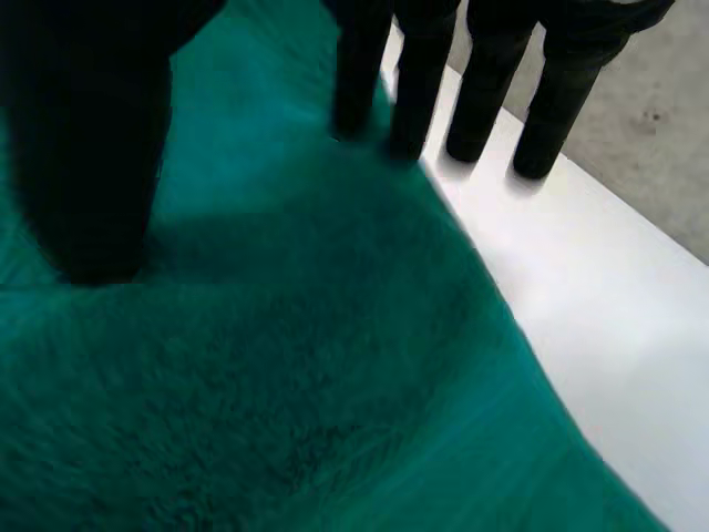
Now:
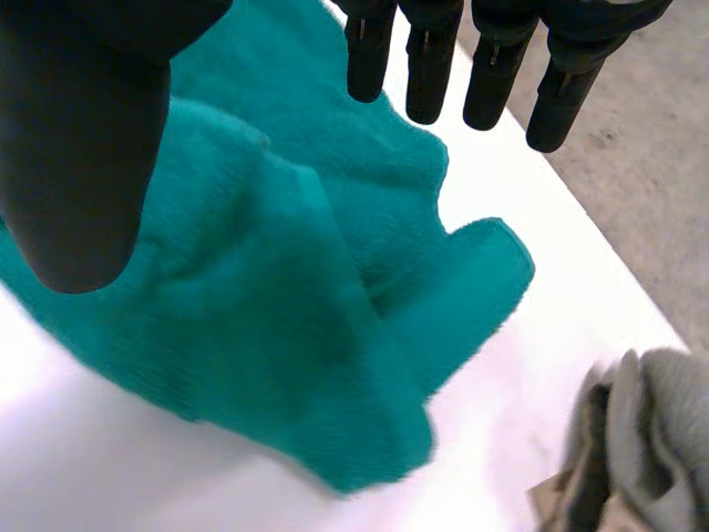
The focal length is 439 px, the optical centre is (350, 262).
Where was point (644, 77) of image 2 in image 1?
[689, 31]
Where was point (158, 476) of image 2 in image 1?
out of view
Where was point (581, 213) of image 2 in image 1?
[642, 221]
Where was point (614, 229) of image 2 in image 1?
[694, 236]
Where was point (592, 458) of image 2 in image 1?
out of view
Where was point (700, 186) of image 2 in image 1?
out of view
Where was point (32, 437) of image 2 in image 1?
out of view
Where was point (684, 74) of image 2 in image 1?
out of view
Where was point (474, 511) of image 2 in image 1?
out of view
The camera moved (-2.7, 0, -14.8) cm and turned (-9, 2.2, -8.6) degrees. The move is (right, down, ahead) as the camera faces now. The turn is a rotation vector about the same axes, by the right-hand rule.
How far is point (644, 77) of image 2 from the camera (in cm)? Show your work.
In image 1: (689, 31)
Lens distortion: small
With the camera's turn undone = (689, 31) rotated by (9, -2.2, 8.6) degrees = (729, 2)
Shift in x = 729 − 644 = 85 px
Pixels from centre = 729 − 350 = 379 px
Depth = (focal length × move right − pixels from centre × move ahead) / shift = (439 × (-2.7) − 379 × (-14.8)) / 85 = (-1185.3 − (-5609.2)) / 85 = 4423.9 / 85 = 52.0 cm
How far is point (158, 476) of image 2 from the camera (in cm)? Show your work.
In image 1: out of view, so can't triangulate
Depth by eye ≈ 17.7 cm
